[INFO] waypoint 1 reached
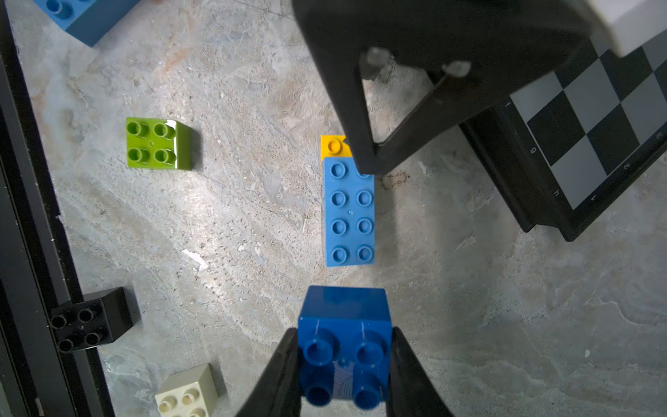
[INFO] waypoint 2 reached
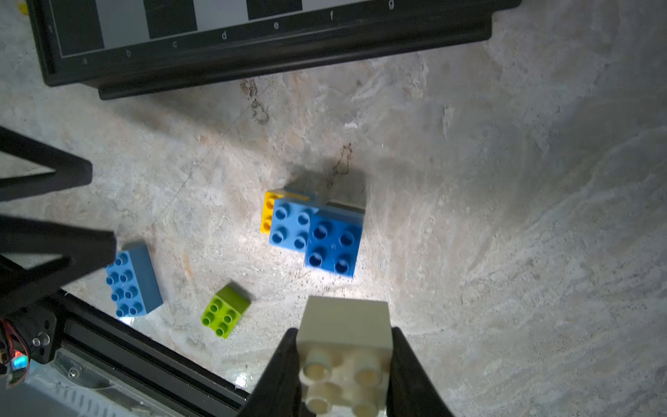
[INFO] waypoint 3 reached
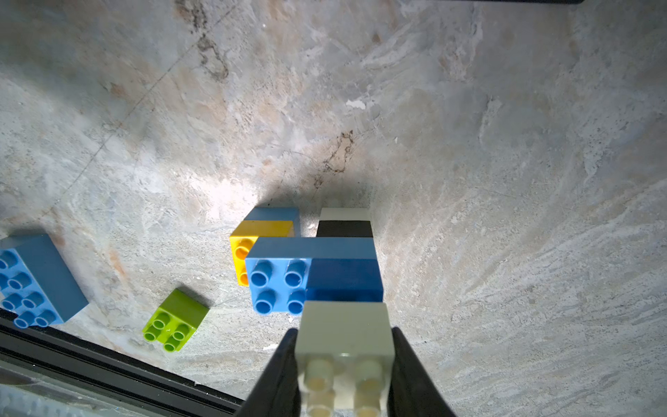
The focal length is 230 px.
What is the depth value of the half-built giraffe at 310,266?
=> 10.4 centimeters.
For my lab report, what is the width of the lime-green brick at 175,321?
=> 3.2 centimeters.
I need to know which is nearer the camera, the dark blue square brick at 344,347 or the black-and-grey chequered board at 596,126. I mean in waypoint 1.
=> The dark blue square brick.
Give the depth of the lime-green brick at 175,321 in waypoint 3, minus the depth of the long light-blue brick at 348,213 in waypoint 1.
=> 4.1 centimeters.
